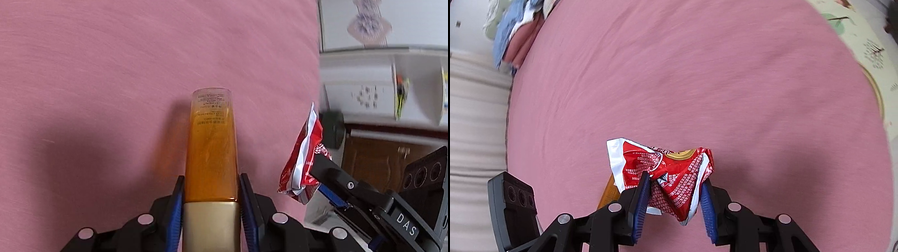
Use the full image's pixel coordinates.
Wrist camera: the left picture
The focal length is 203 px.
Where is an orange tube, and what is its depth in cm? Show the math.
Pixel: (211, 155)
Opposite edges: (185, 180), (238, 180)
Apparent span = 238 - 185 = 53 px
Physical span ≈ 2.9 cm
Depth = focal length * physical span / apparent span = 203 * 2.9 / 53 = 11.1 cm
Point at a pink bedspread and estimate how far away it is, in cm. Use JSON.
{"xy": [97, 27], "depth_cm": 12.6}
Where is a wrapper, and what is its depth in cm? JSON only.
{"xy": [302, 161], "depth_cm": 13.5}
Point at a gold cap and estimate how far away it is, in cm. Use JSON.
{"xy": [211, 235], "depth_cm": 9.3}
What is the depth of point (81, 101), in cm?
12.7
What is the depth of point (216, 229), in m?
0.094
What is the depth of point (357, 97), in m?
1.275
